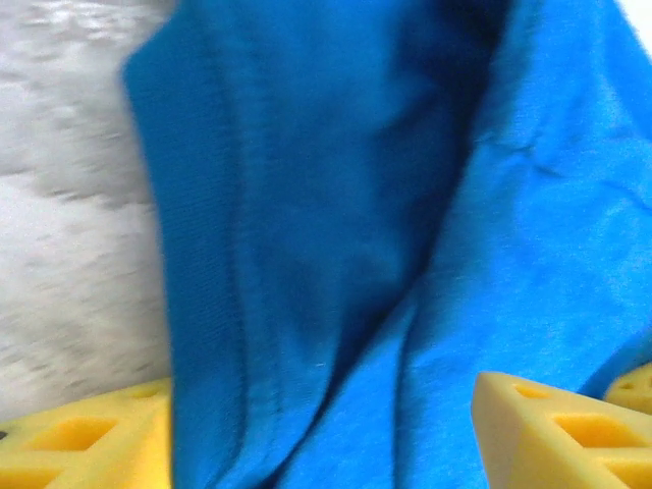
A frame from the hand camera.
The spot at [79, 329] sits 7.6 centimeters from the camera.
The spot at [201, 255] sits 8.1 centimeters from the camera.
The spot at [319, 370] sits 9.5 centimeters from the camera.
The spot at [512, 431] sits 7.4 centimeters from the camera.
The spot at [308, 113] sits 8.3 centimeters from the camera.
The spot at [136, 177] sits 7.5 centimeters from the camera.
The estimated distance from the spot at [136, 177] to the spot at [319, 370] is 5.8 centimeters.
The camera sees the spot at [374, 250] at a depth of 9.9 centimeters.
